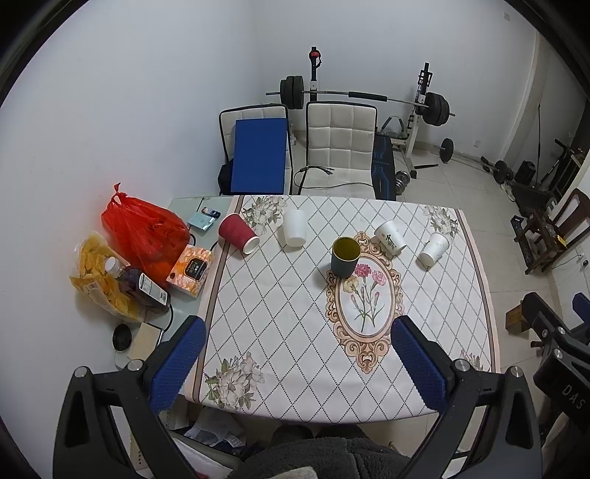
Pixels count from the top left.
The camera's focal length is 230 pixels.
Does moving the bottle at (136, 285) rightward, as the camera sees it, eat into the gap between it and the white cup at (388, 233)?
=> Yes
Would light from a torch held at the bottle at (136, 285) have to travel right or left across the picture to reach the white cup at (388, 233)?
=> Right
